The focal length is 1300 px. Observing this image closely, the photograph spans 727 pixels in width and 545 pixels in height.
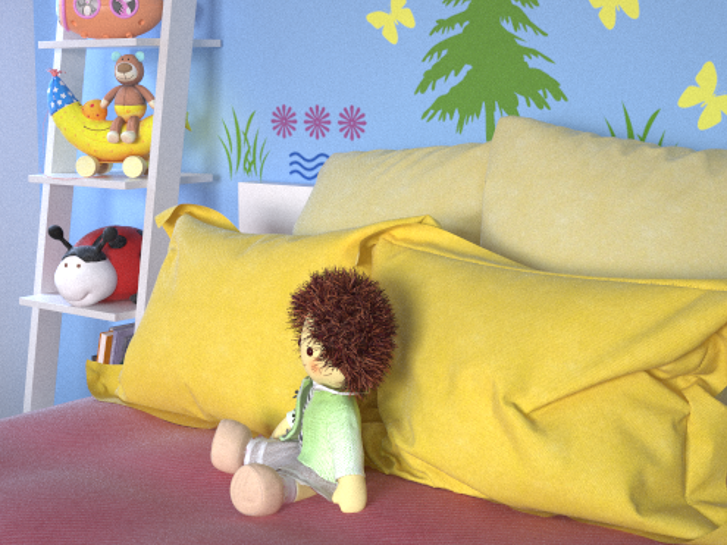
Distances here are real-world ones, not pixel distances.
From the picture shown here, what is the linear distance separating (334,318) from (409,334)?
158mm

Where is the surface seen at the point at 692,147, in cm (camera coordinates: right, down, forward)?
(57, -22, 228)

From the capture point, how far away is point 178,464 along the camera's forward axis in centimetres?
192

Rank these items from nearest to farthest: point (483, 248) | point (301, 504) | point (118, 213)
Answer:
point (301, 504) → point (483, 248) → point (118, 213)

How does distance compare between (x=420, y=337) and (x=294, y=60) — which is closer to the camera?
(x=420, y=337)

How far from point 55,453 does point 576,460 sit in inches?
32.9

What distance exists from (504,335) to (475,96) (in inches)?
36.0

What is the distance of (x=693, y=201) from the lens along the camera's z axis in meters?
1.98

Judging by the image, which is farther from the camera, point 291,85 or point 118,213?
point 118,213

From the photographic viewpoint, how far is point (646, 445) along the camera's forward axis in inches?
65.9

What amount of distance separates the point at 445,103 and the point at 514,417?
3.46 feet

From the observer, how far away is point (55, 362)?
3.08 m

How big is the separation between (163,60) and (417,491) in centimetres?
135

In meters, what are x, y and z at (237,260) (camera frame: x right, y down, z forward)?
(-0.21, -0.02, 2.13)

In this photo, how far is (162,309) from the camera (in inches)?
86.5

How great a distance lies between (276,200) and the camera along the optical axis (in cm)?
279

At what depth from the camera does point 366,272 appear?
2.04m

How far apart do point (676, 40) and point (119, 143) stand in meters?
1.24

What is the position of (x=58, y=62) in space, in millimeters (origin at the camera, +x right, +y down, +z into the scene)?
(-718, -494, 3014)

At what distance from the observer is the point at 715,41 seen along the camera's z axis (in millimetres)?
2234

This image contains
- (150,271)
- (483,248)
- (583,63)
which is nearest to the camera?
(483,248)

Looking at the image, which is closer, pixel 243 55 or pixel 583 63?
pixel 583 63

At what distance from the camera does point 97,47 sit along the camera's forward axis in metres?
2.91
